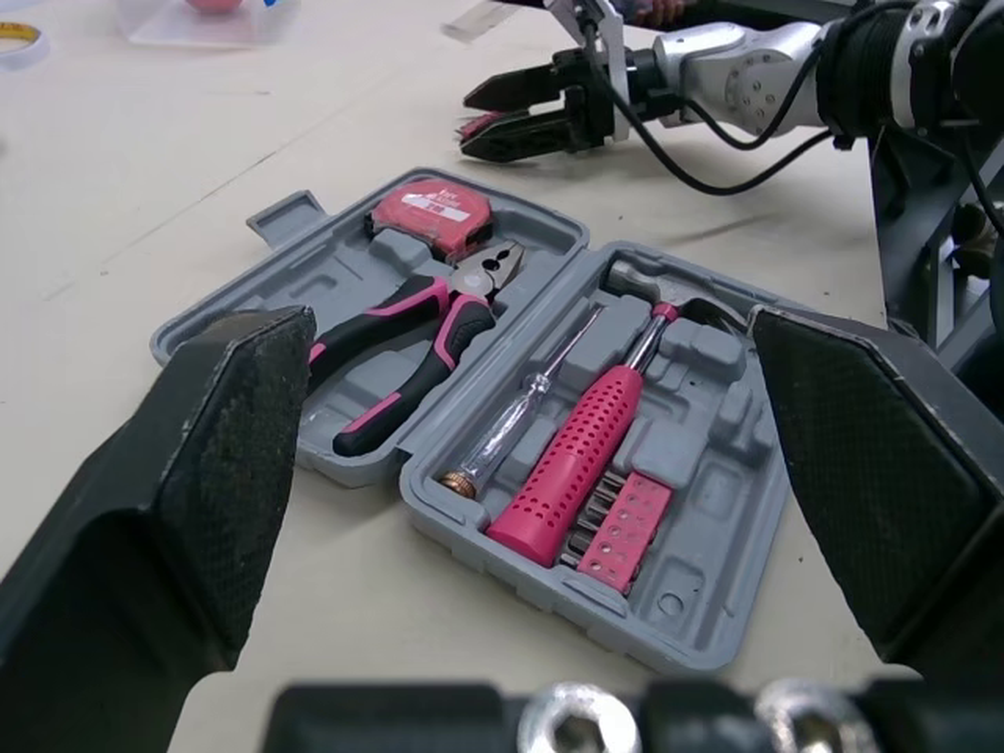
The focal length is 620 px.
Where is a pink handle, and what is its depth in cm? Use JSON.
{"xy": [531, 526], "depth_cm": 19.6}
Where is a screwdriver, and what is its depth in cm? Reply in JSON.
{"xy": [496, 443], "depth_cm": 22.9}
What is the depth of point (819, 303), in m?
0.340
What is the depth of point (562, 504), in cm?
20.7
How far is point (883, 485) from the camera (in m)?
0.066
